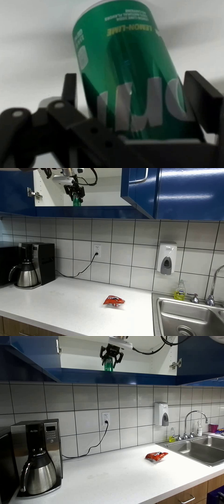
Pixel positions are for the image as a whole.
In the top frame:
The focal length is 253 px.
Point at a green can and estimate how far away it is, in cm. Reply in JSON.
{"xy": [127, 56], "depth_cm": 13.9}
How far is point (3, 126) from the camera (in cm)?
10.3
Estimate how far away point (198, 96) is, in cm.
14.0
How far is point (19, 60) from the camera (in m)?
0.20
